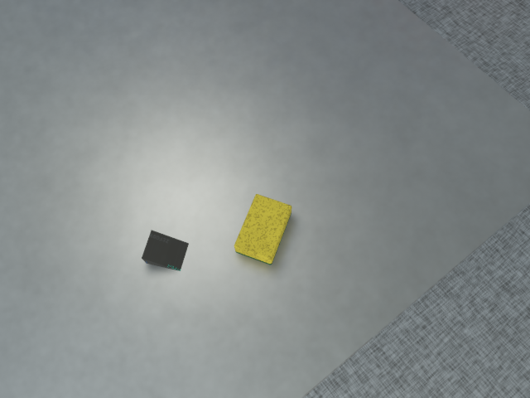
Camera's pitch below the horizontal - 67°
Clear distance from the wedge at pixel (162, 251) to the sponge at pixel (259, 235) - 83 mm
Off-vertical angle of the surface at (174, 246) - 63°
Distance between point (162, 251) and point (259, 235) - 167 mm
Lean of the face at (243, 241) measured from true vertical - 90°
